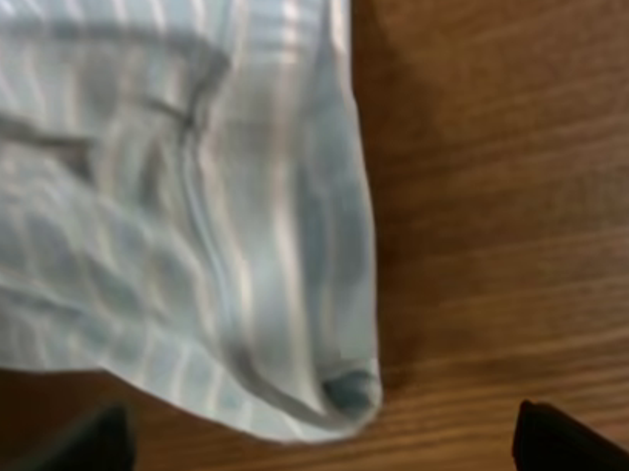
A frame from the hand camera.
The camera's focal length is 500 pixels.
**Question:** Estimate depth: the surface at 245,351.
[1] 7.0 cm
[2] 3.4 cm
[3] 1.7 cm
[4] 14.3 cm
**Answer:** [4]

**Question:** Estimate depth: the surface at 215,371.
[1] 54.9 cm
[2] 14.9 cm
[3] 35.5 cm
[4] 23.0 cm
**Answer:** [2]

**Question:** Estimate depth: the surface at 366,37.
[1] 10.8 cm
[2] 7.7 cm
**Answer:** [1]

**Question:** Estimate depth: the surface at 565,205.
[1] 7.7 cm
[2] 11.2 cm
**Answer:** [2]

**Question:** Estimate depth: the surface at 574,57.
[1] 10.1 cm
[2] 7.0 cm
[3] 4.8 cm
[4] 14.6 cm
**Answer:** [1]

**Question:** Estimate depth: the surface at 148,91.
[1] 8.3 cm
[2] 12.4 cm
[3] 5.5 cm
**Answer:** [2]

